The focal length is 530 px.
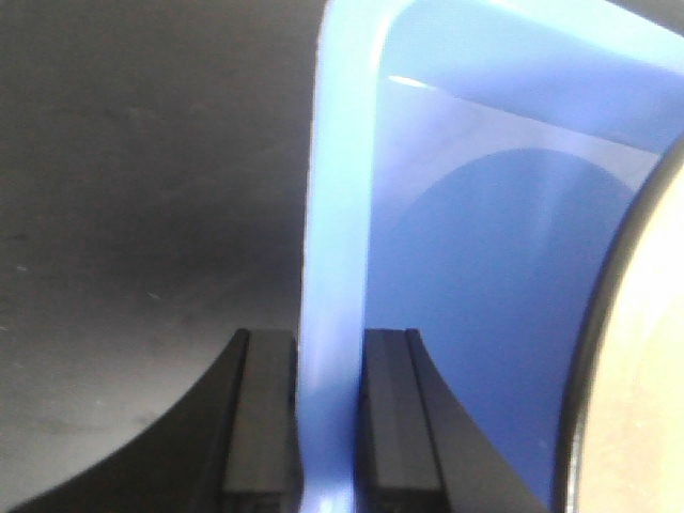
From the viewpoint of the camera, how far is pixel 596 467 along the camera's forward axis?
12.8 centimetres

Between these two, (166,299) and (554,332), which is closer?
(554,332)

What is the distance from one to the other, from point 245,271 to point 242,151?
0.07 metres

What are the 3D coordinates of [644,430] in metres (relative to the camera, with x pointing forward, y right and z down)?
(0.141, 0.083, 0.052)

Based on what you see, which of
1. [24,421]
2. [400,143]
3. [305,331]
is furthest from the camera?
[24,421]

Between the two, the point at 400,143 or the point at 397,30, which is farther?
the point at 400,143

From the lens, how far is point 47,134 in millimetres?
277

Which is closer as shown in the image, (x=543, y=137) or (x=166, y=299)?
(x=543, y=137)

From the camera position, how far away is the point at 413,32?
123mm

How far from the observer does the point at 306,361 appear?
0.310 ft

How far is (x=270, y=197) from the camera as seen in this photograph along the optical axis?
0.31m

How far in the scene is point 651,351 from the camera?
0.14 meters

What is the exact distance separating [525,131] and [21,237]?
0.24m

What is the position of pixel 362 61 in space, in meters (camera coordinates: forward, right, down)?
(0.103, 0.006, -0.033)

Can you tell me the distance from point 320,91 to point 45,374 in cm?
24.1

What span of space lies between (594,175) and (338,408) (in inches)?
5.37

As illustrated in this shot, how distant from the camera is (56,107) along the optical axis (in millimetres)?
279

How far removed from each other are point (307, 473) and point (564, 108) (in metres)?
0.14

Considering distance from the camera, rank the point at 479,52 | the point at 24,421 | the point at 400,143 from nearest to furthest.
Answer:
the point at 479,52 → the point at 400,143 → the point at 24,421

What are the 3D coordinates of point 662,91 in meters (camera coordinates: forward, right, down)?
(0.152, 0.095, -0.041)

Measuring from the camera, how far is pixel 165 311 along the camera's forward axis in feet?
0.95

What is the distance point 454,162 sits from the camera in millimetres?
172

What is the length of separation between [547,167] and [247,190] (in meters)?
0.18
